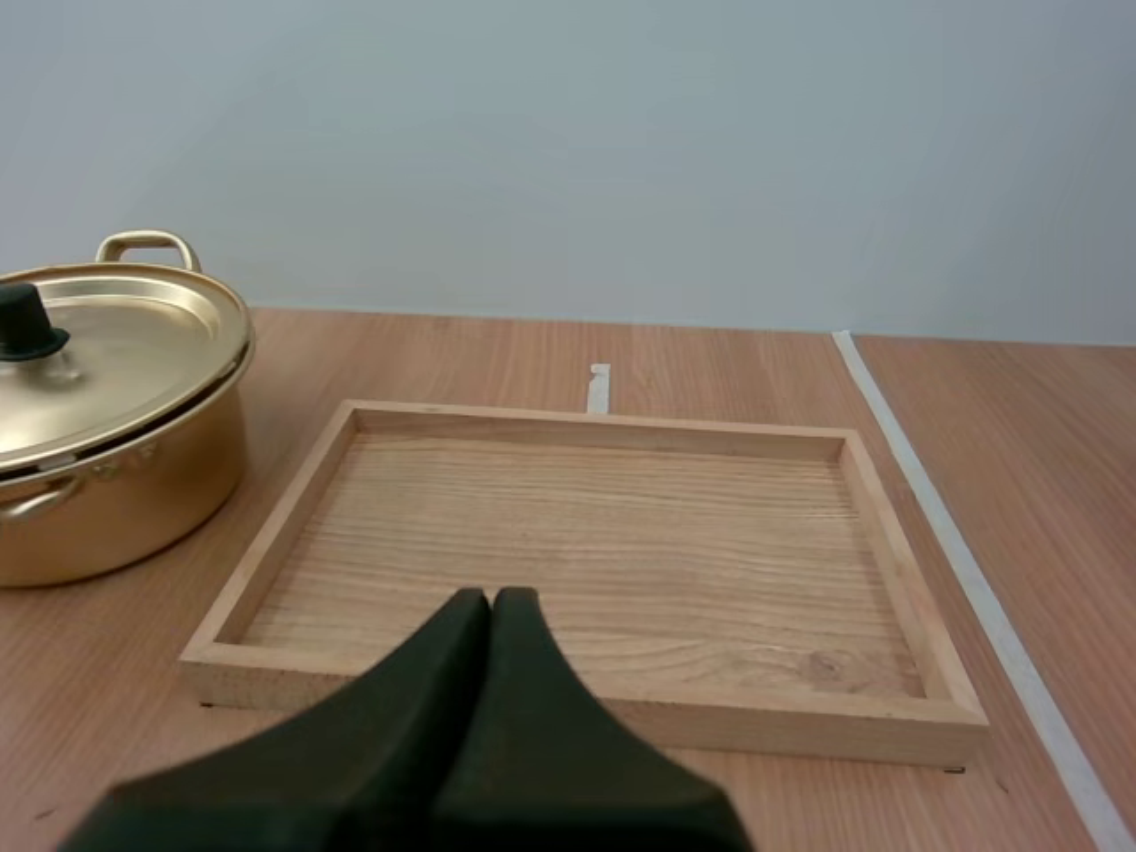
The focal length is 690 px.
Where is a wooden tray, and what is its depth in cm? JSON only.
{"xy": [723, 568], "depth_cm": 28.5}
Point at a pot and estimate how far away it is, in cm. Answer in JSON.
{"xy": [125, 355], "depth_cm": 28.8}
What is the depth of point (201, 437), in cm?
28.4
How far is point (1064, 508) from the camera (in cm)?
33.0
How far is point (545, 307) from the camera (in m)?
0.479
